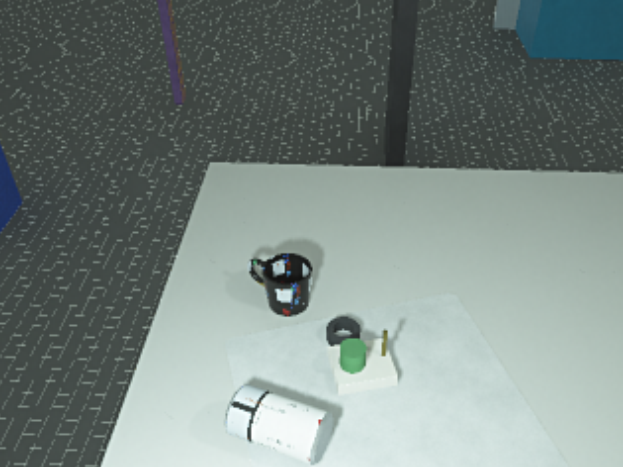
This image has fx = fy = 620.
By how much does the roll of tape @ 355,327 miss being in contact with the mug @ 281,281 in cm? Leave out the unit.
5.6
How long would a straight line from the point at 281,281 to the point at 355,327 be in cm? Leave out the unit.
15.5
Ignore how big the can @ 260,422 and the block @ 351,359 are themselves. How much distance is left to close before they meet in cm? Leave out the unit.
6.1
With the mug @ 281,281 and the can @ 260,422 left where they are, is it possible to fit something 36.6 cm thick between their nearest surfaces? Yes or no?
No.
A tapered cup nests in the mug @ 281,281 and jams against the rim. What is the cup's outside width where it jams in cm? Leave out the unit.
6.9
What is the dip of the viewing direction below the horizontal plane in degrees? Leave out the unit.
37
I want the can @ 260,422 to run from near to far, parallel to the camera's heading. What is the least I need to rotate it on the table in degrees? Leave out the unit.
65
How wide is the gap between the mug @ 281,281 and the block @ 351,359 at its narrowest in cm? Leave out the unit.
9.6
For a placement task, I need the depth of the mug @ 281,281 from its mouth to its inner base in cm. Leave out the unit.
6.8
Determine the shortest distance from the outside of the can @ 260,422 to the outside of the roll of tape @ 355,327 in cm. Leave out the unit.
13.8
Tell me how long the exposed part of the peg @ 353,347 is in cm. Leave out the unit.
3.3
